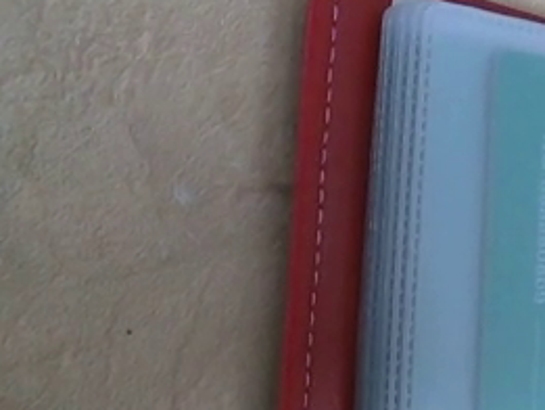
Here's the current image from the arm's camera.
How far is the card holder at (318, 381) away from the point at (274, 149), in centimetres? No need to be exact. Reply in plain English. Close to 4 cm.
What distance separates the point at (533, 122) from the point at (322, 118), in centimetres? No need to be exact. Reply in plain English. It comes to 3 cm.
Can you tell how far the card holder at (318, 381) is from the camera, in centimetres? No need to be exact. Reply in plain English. It's 12 cm away.
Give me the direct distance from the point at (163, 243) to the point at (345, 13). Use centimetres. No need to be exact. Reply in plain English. It comes to 4 cm.
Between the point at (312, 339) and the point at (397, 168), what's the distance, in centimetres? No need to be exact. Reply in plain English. Somewhere around 3 cm.
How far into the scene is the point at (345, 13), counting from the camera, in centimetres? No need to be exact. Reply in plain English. That's 12 cm.
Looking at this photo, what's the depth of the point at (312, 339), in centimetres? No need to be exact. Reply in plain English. Around 12 cm.
